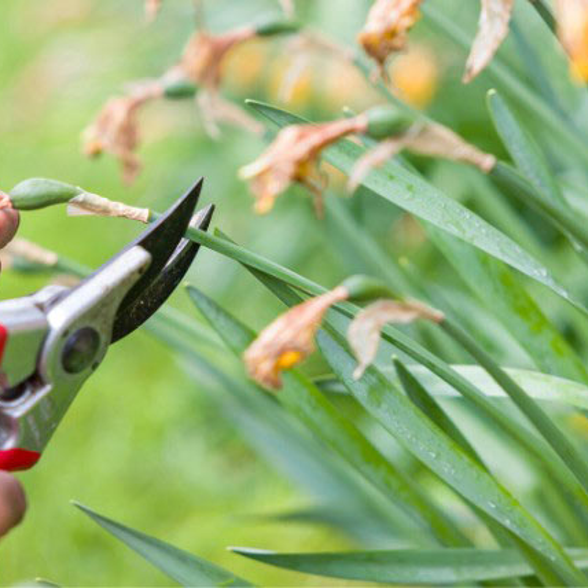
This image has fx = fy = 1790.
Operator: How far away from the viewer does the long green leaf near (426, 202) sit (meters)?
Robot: Close to 0.672 m.
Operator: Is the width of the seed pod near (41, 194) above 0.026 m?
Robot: nope
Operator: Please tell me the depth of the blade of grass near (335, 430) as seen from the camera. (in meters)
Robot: It's 0.747 m away.
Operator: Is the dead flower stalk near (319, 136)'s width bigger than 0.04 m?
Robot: nope
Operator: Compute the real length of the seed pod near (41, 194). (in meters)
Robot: I'd say 0.027 m.
